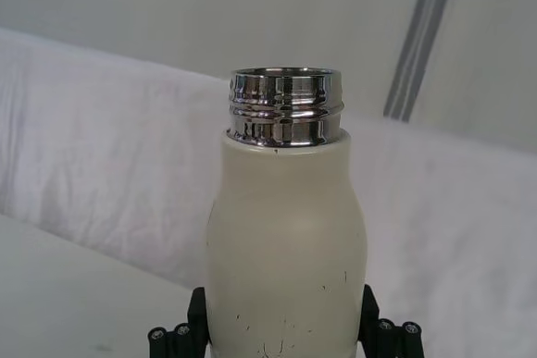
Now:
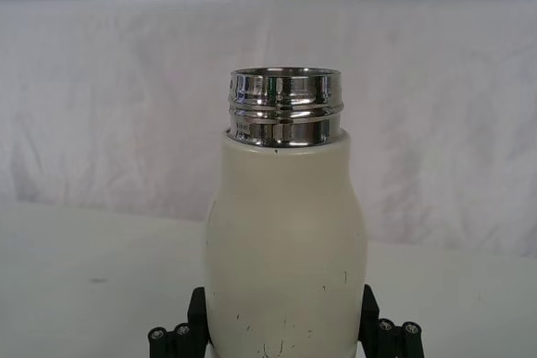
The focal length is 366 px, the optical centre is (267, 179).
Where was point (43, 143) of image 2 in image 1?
[79, 179]
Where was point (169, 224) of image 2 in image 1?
[180, 291]
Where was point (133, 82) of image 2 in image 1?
[179, 147]
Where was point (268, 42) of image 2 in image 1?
hidden
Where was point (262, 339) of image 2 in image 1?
moved
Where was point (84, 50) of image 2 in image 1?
[141, 107]
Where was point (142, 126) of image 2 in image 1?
[176, 187]
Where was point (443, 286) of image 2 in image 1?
out of view
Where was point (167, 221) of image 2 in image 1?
[178, 287]
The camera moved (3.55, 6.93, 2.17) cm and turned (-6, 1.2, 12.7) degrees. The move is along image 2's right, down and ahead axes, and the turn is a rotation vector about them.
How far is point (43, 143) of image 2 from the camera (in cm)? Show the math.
Match in image 1: (79, 179)
Lens distortion: small
With the camera's turn undone = (79, 179) rotated by (6, -1.2, -12.7) degrees = (70, 183)
Parallax in y = 183 - 143 = 40 px
Pixels from centre = 183 - 179 = 4 px
Depth = (focal length · move down - pixels from centre · move ahead) / parallax = (366 · 6.93 - 4 · 2.17) / 40 = (2536.38 - 8.68) / 40 = 2527.7 / 40 = 63.2 cm
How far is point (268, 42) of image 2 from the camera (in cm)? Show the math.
Match in image 1: hidden, so can't triangulate
Depth by eye ≈ 49.4 cm
